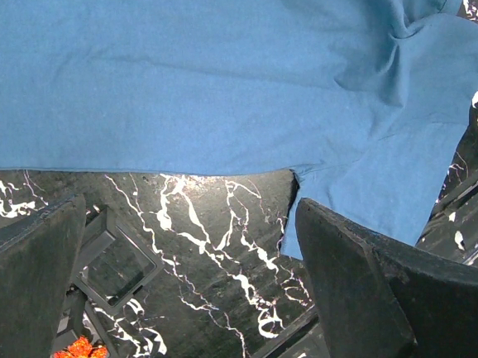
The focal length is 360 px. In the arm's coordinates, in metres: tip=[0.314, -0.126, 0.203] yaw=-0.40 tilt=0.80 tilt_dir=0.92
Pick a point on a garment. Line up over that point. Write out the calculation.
Garment: at (212, 68)
Where the gripper would land: (142, 161)
Offset right in the picture ≈ 0.064 m
Offset up in the picture ≈ 0.085 m
Picture right, in the arm's axes = (cos(yaw), sin(yaw)) = (cos(-0.40), sin(-0.40)) = (0.921, -0.389)
Picture up, in the arm's axes = (-sin(yaw), cos(yaw)) = (0.389, 0.921)
Move = offset right × picture right + offset up × picture up = 0.064 × (0.921, -0.389) + 0.085 × (0.389, 0.921) = (0.092, 0.053) m
Goal = tip + move = (0.314, -0.126) + (0.092, 0.053) = (0.406, -0.073) m
Length of the move = √(0.092² + 0.053²) = 0.106 m
Already lined up (within 0.02 m)? 0.106 ≥ 0.02, so no
